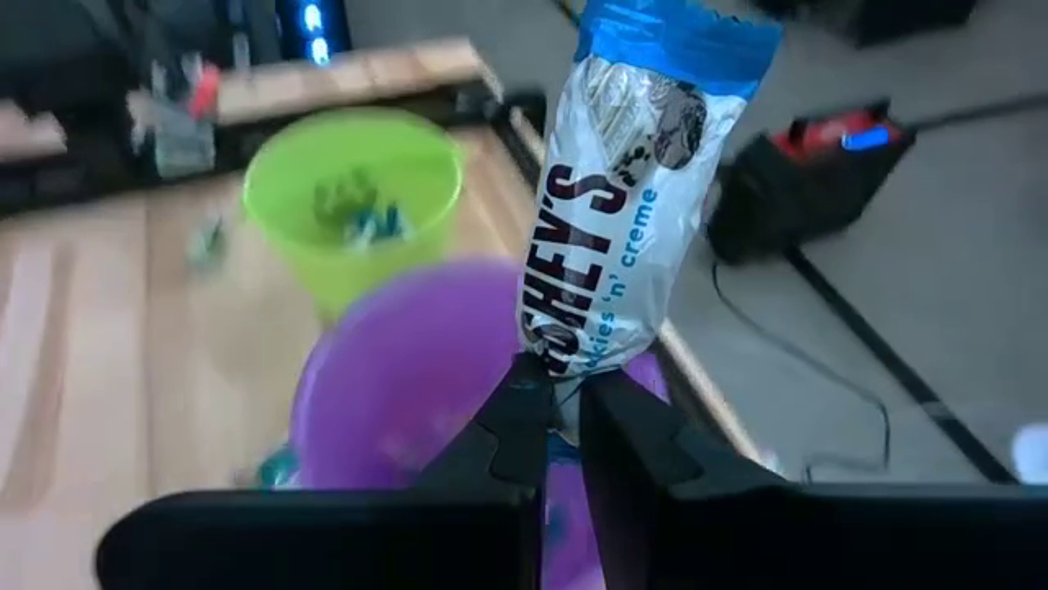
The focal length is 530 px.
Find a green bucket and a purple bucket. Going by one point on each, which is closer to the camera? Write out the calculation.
Green bucket: pixel (380, 148), depth ~ 43.0 cm
Purple bucket: pixel (410, 363), depth ~ 32.9 cm
Depths: 32.9 < 43.0
Closer to the camera: purple bucket
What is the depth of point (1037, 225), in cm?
189.0
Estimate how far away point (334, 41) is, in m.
1.981
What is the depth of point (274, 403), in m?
0.383
